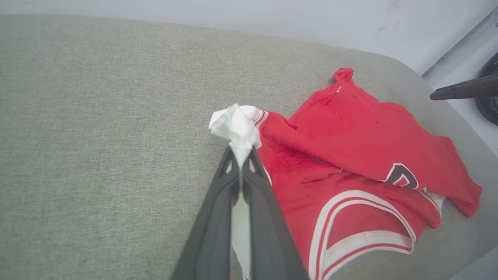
I'd like to know the distance between the surface at [181, 134] and the surface at [43, 217].
Answer: My estimate is 5.3in.
Check whether the surface at [326, 120] lies at a greater depth than the surface at [325, 216]. (Y/N)
Answer: Y
Which is farther from the spot the photo was taken from, the surface at [43, 217] or the surface at [392, 39]?
Answer: The surface at [392, 39] sits farther back.
Depth to the surface at [346, 206], please.
Answer: About 8.4in.
Estimate the distance that separates the surface at [346, 206] and the surface at [325, 216].
Answer: The distance is about 1.3in.
In terms of depth, which comes first from the camera: the surface at [181, 134] or the surface at [220, 20]?
Answer: The surface at [181, 134], it seems.
The surface at [220, 20] to the surface at [326, 120], how far?
Answer: Roughly 19.0in.
